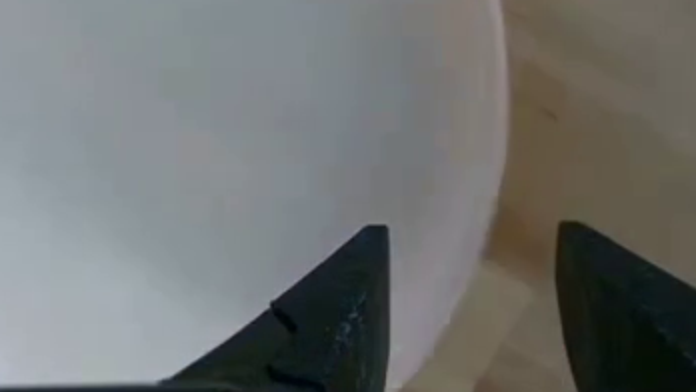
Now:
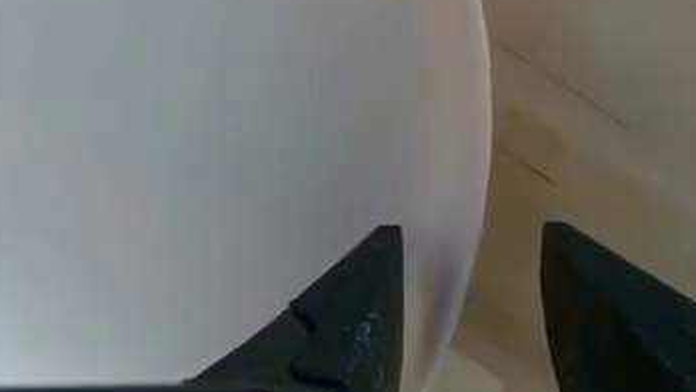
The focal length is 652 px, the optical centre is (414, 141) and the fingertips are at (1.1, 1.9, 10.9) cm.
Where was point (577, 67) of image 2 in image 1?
[576, 28]
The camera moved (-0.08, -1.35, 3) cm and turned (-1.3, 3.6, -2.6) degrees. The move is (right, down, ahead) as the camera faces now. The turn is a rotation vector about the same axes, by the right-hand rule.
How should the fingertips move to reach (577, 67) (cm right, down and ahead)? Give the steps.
In image 1: (576, 28)
Lens distortion: small
Without the rotation = (576, 28) rotated by (1.3, -3.6, 2.6) degrees = (539, 21)
Shift in y = 21 − 67 = -46 px
Pixels from centre = 21 − 141 = -120 px
Depth = (focal length × move down − pixels from centre × move ahead) ÷ shift = (652 × (-1.35) − (-120) × 3) ÷ (-46) = (-880.2 − (-360)) ÷ (-46) = -520.2 ÷ (-46) = 11.3 cm
Right of the camera = (x − centre x) × depth ÷ focal length = (577 − 414) × 11.3 ÷ 652 = 2.8 cm
Down from the camera = (y − centre y) × depth ÷ focal length = (67 − 141) × 11.3 ÷ 652 = -1.3 cm
From the fingertips = (right, down, depth) − fingertips = (2.8, -1.3, 11.3) − (1.1, 1.9, 10.9) = (1.7, -3.2, 0.4) cm
Between the fingers? no
